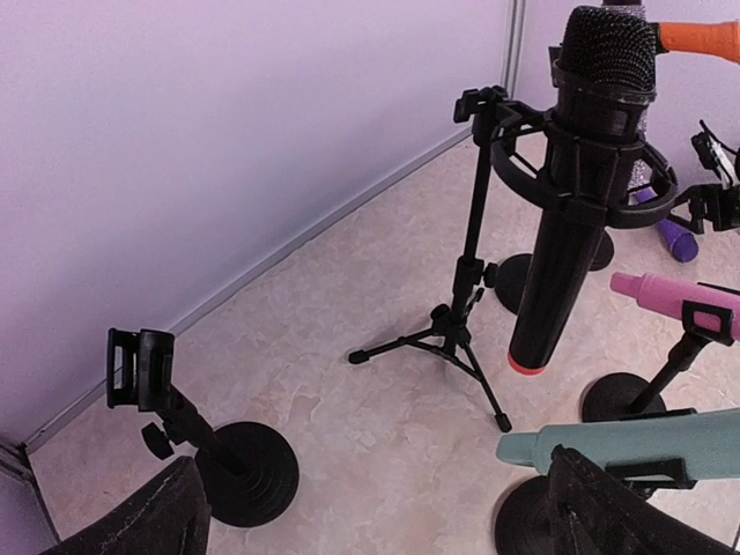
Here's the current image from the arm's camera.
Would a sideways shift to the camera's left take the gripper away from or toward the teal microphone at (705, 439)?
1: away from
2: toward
1
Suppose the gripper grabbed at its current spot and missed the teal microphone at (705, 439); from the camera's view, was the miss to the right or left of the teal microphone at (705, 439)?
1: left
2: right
1
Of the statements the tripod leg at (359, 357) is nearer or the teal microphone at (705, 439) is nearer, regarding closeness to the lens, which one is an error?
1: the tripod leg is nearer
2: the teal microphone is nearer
1
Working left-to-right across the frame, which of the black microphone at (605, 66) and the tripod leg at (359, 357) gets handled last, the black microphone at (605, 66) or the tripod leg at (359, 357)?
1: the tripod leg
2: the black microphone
2
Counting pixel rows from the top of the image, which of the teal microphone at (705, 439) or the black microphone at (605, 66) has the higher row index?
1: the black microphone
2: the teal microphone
2
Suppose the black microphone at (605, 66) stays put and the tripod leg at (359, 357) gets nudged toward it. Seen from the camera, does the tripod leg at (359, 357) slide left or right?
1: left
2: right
2
